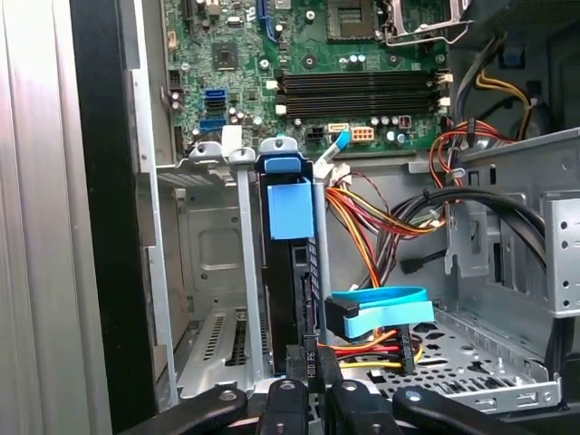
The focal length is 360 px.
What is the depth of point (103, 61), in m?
0.14
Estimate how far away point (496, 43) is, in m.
0.31
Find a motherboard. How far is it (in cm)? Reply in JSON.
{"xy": [304, 70], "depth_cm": 30.8}
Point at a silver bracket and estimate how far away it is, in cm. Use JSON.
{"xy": [397, 36], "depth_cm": 30.5}
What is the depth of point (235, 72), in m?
0.30
